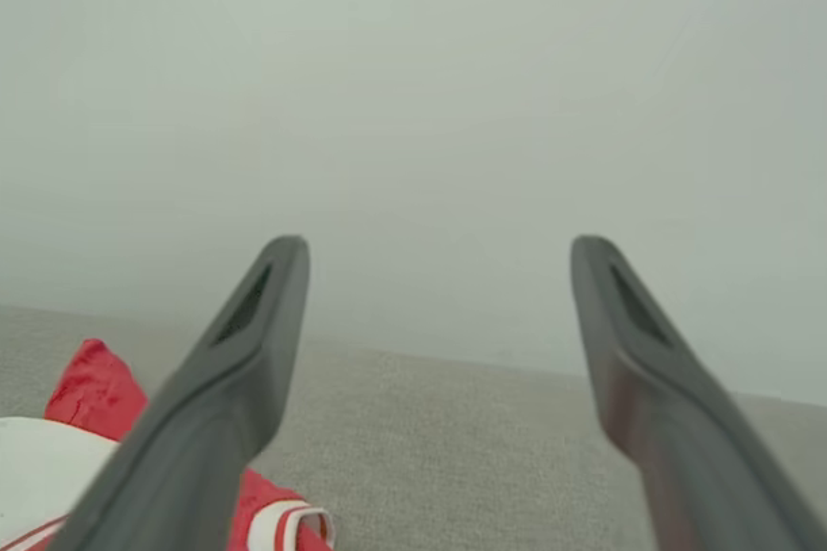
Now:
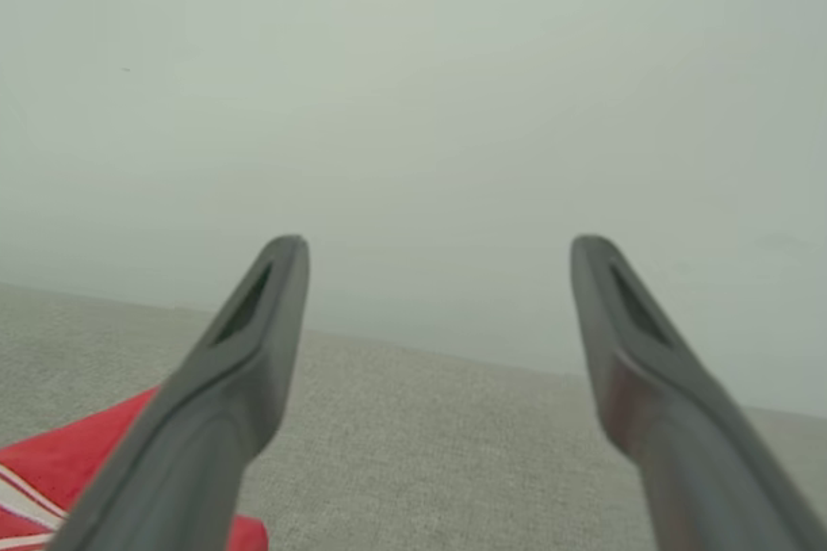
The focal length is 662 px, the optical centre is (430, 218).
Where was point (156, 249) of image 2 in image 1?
[65, 255]
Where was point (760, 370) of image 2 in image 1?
hidden
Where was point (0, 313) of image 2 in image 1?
out of view
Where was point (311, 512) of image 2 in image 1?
hidden
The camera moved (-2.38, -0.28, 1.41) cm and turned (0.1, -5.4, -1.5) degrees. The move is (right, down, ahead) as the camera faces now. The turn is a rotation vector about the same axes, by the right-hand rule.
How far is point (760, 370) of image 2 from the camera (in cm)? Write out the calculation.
In image 1: hidden, so can't triangulate
Depth: about 63.1 cm
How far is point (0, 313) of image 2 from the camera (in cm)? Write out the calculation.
In image 1: out of view, so can't triangulate
Depth: about 49.6 cm
